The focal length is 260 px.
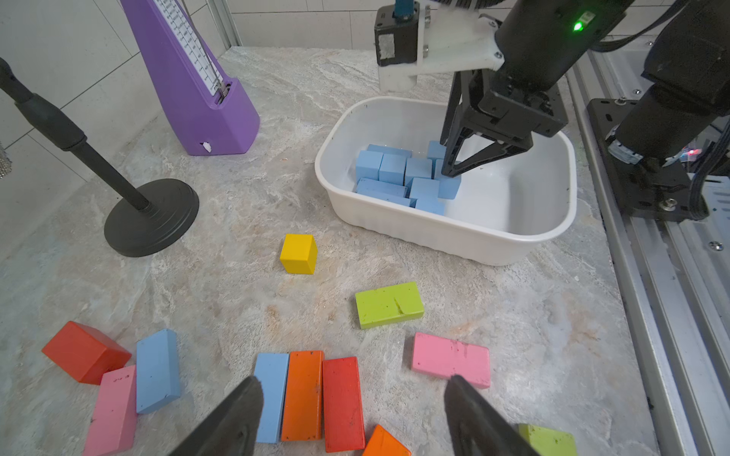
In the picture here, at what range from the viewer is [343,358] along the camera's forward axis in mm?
213

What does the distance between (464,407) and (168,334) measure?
267 millimetres

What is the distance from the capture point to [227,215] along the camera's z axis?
1.074 feet

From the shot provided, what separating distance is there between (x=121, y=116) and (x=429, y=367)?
598 millimetres

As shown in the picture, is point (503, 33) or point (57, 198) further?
point (57, 198)

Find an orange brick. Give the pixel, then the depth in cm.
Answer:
(302, 395), 20.2 cm

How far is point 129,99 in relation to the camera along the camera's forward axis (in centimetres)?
44.9

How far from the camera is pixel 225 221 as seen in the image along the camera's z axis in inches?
12.66

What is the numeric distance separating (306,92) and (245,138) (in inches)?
6.13

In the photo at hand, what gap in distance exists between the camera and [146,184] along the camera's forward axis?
0.35 metres

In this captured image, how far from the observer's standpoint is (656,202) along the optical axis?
10.42 inches

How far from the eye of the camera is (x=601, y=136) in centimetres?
32.5

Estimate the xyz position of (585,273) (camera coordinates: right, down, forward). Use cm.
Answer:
(22.5, 3.2, 24.7)

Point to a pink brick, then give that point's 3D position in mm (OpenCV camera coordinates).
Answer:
(113,410), at (-197, 132, 208)

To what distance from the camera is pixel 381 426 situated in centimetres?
18.8

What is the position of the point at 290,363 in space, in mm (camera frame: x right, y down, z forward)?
(-54, 98, 214)

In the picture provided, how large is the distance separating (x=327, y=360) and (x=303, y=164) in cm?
25.2

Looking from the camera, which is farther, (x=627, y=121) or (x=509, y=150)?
(x=627, y=121)
